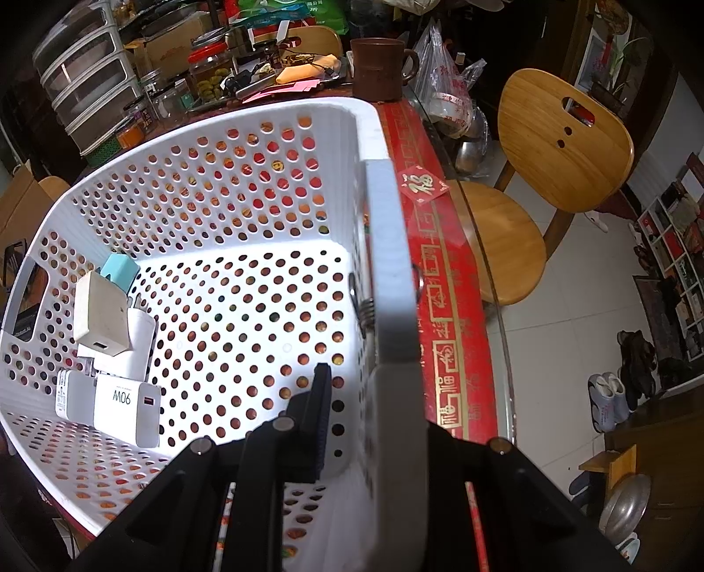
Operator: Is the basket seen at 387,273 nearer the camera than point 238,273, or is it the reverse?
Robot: the basket seen at 387,273
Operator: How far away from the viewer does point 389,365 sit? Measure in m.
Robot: around 0.064 m
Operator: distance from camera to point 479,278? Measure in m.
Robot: around 0.219 m
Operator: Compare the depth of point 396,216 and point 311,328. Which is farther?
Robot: point 311,328
